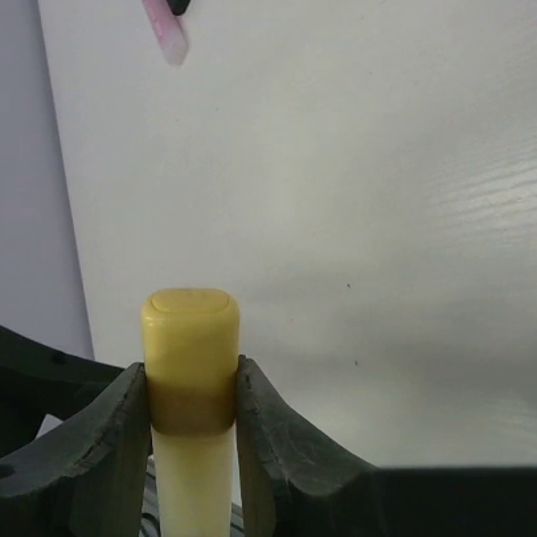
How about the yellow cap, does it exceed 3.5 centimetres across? No.
